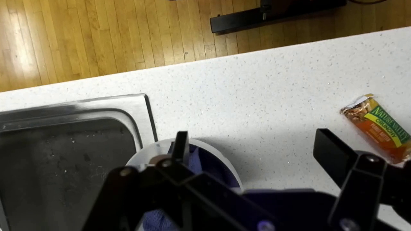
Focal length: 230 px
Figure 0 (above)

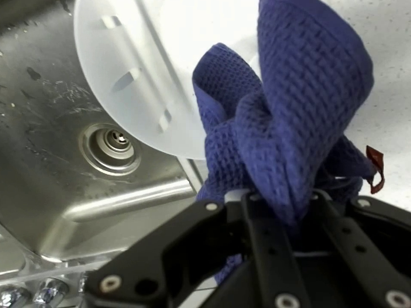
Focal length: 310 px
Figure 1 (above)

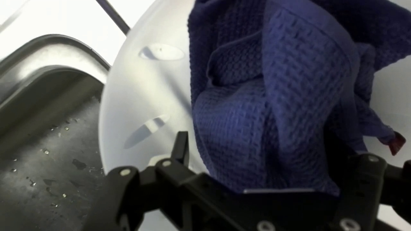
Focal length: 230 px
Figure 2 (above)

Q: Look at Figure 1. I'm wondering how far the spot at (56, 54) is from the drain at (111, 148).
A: approximately 17.8 centimetres
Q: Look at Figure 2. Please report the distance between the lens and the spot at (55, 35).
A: approximately 18.5 centimetres
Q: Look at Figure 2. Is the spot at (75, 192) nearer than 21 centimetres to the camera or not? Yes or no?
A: no
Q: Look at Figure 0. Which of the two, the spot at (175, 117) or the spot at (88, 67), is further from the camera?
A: the spot at (88, 67)
